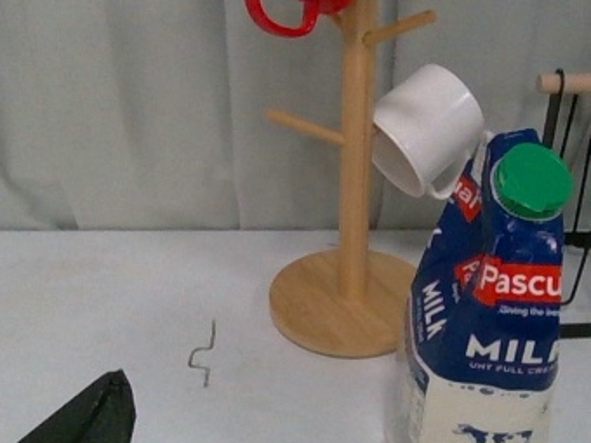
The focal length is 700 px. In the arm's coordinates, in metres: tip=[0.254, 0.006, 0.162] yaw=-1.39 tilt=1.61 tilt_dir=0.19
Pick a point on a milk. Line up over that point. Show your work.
Milk: pixel (475, 362)
Going straight down, the gripper lands: below the image
Gap right in the image ~ 0.053 m
Gap up in the image ~ 0.159 m
Image right, in the arm's axes = (cos(yaw), sin(yaw)) = (cos(-1.39), sin(-1.39)) = (0.180, -0.984)
Image up, in the arm's axes = (-sin(yaw), cos(yaw)) = (0.984, 0.180)
Move = gap right * image right + gap up * image up = 0.053 * (0.180, -0.984) + 0.159 * (0.984, 0.180) = (0.166, -0.024) m
New position = tip + move = (0.254, 0.006) + (0.166, -0.024) = (0.420, -0.018) m
Distance to move = sqrt(0.166**2 + (-0.024)**2) = 0.168 m
Lined up before the move (within 0.02 m)? 0.168 >= 0.02, so no
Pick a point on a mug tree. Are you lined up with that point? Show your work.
Mug tree: pixel (338, 310)
Going straight down, the gripper lands: below the image
Gap right in the image ~ -0.003 m
Gap up in the image ~ 0.344 m
Image right, in the arm's axes = (cos(yaw), sin(yaw)) = (cos(-1.39), sin(-1.39)) = (0.180, -0.984)
Image up, in the arm's axes = (-sin(yaw), cos(yaw)) = (0.984, 0.180)
Move = gap right * image right + gap up * image up = -0.003 * (0.180, -0.984) + 0.344 * (0.984, 0.180) = (0.338, 0.065) m
New position = tip + move = (0.254, 0.006) + (0.338, 0.065) = (0.592, 0.071) m
Distance to move = sqrt(0.338**2 + 0.065**2) = 0.344 m
Lined up (within 0.02 m)? 0.344 >= 0.02, so no
